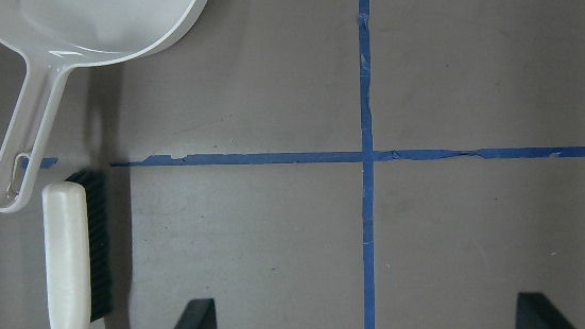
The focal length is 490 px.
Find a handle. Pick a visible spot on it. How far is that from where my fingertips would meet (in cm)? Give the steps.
Where the fingertips would meet: pixel (362, 307), depth: about 16.0 cm
Handle: pixel (20, 156), depth: about 40.2 cm
Forward = object depth - fingertip depth = 40.2 - 16.0 = 24.2 cm
Right of the fingertips: about -26.1 cm
Down from the fingertips: about -3.6 cm
Straight-line distance = sqrt(forward^2 + right^2 + down^2) = sqrt(24.2^2 + (-26.1)^2 + (-3.6)^2) = 35.8 cm
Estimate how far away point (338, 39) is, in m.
0.464
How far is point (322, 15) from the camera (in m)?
0.463
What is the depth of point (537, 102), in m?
0.465
